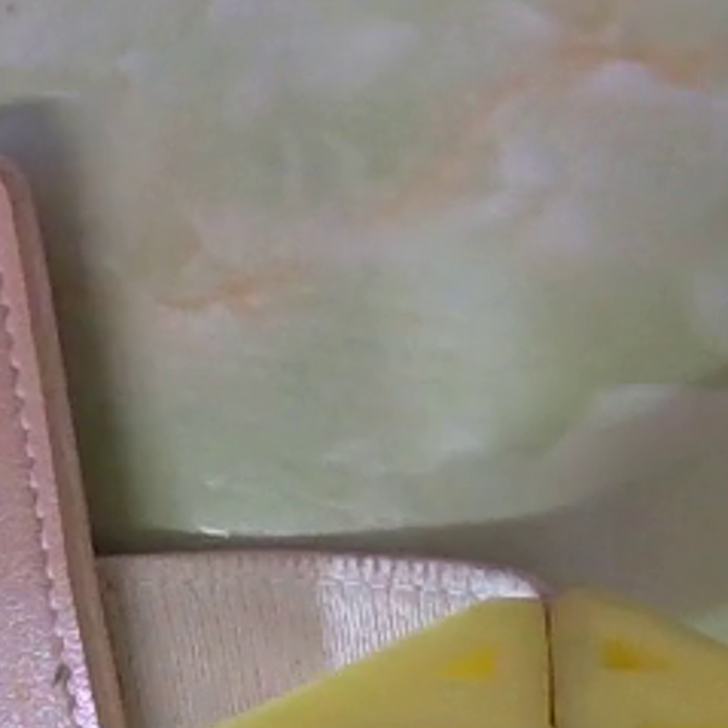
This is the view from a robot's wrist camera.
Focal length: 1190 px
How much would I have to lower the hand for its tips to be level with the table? The tips are 1.5 cm up.
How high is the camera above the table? The camera is at 10.0 cm.
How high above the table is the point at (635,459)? It's 0.0 cm up.
